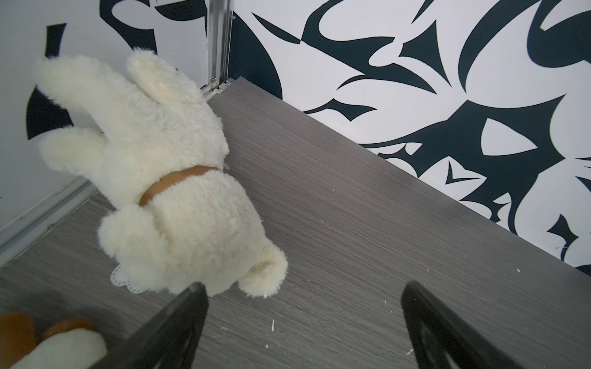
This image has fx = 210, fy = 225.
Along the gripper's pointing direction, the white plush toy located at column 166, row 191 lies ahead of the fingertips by 91 millimeters.
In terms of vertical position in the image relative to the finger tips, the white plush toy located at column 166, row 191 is further up.
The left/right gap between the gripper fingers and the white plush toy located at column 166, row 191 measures 114 millimeters to the left.
